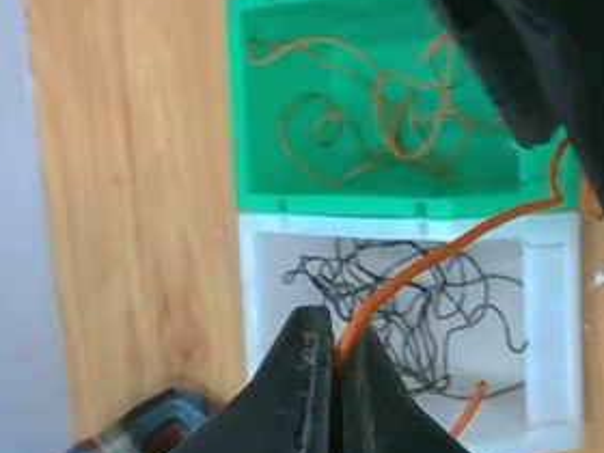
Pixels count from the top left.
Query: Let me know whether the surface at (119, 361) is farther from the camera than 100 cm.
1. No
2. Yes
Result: 1.
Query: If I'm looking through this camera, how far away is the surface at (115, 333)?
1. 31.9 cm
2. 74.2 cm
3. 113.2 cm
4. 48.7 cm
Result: 2.
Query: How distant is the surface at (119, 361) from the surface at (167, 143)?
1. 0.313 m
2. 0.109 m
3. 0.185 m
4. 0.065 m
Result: 3.
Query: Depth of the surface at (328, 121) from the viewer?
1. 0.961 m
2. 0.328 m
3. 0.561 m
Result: 3.
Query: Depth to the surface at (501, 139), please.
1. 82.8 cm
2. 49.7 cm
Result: 2.
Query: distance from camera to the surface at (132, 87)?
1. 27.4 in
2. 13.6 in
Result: 1.
